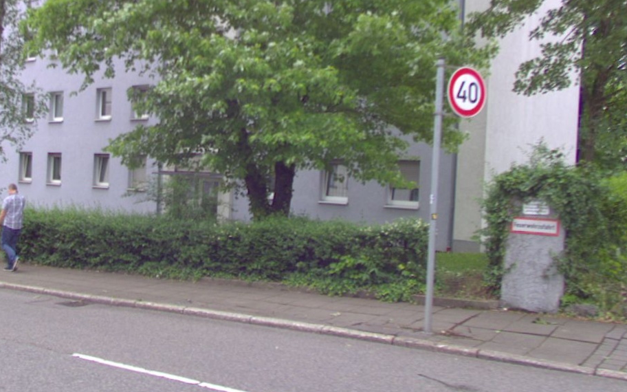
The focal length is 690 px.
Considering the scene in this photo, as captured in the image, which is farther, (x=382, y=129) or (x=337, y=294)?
(x=382, y=129)

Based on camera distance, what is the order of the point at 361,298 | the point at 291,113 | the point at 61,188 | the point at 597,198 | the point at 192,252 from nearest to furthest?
the point at 597,198 → the point at 361,298 → the point at 291,113 → the point at 192,252 → the point at 61,188

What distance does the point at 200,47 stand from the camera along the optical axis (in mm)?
12043

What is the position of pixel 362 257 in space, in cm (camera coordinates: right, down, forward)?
(74, 95, 1134)

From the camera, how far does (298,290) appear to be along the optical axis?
11.5 metres

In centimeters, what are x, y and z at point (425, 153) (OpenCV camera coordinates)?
(306, -119, 2037)

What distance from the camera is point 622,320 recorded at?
365 inches

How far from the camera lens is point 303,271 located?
38.1 feet

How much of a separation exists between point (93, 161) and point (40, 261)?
1323cm

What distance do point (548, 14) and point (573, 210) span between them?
411 centimetres

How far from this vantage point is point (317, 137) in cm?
1121

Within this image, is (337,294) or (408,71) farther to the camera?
(408,71)

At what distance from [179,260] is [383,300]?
14.3ft

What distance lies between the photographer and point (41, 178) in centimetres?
2910

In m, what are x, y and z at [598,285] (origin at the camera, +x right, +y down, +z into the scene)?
(3.59, 1.12, 9.83)

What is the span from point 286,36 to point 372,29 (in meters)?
1.64

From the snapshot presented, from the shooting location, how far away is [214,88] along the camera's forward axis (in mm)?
11213

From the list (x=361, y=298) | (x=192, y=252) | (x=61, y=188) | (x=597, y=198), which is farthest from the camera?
(x=61, y=188)

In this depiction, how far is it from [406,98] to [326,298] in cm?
586

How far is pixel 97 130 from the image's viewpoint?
1074 inches

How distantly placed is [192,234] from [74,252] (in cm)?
346

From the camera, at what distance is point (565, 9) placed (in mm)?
12397

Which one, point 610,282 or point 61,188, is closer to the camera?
point 610,282
